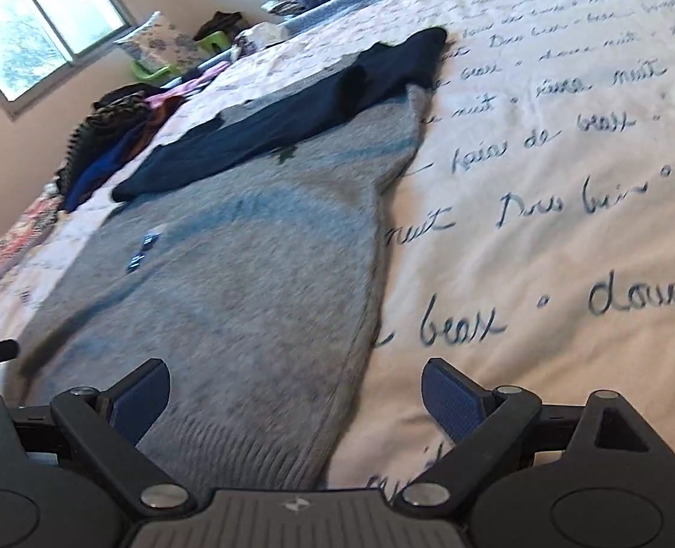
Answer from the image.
Checking: how far is the sweater at pixel (x=241, y=291) from my camera right now? Roughly is fine. Answer: approx. 26 centimetres
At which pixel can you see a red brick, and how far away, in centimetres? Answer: red brick not found
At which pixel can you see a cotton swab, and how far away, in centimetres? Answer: not found
